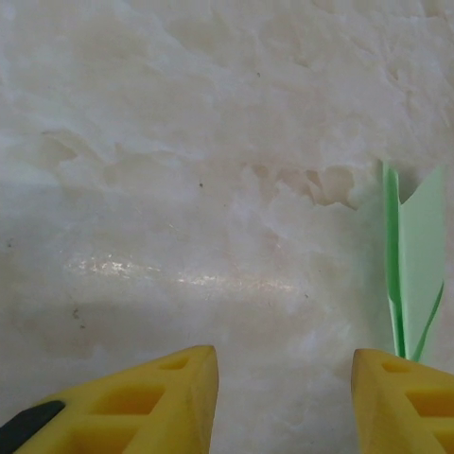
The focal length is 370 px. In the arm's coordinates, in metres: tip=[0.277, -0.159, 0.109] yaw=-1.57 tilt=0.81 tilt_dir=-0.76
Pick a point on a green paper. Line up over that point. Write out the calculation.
Green paper: at (415, 227)
Spot straight below the gripper: (161, 320)
Gap right in the image ≈ 0.184 m
Gap up in the image ≈ 0.055 m
Image right, in the arm's axes = (cos(yaw), sin(yaw)) = (cos(-1.57), sin(-1.57)) = (0.001, -1.000)
Image up, in the arm's axes = (-sin(yaw), cos(yaw)) = (1.000, 0.001)
Move = gap right × image right + gap up × image up = 0.184 × (0.001, -1.000) + 0.055 × (1.000, 0.001) = (0.055, -0.184) m
Goal = tip + move = (0.277, -0.159) + (0.055, -0.184) = (0.332, -0.343) m
Distance to move = √(0.055² + (-0.184)²) = 0.192 m
Lined up before the move (within 0.02 m)? 0.192 ≥ 0.02, so no
